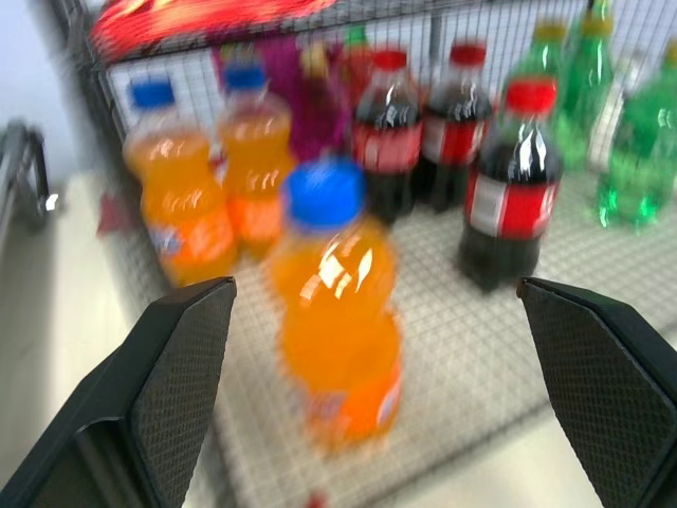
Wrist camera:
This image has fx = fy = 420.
Q: The surface at (288, 194) from the surface at (659, 373), distance, in millimeters? Return JSON.
A: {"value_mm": 118}
Q: distance from camera to the surface at (288, 194), in millimeters? Return JSON.
A: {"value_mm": 150}
Q: Along the viewing direction, how far away is the surface at (659, 373), in millimeters? Return JSON.
A: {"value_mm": 60}
Q: Determine whether the surface at (485, 476) or the surface at (585, 246) is closer to the camera. Return JSON.
A: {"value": "surface at (485, 476)"}
Q: Is the surface at (571, 98) or the surface at (617, 308) the nearer one? Return JSON.
A: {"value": "surface at (617, 308)"}
